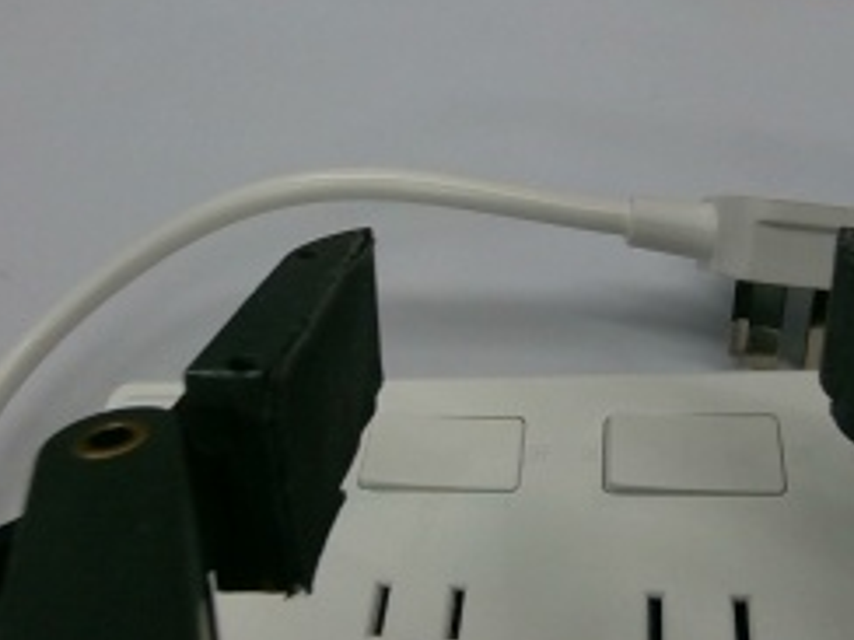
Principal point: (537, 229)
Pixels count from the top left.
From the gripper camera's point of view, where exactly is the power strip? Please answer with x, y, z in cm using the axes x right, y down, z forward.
(0.6, 4.8, 12.5)
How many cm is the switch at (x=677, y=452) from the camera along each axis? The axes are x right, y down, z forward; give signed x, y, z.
(2.4, 3.8, 12.9)
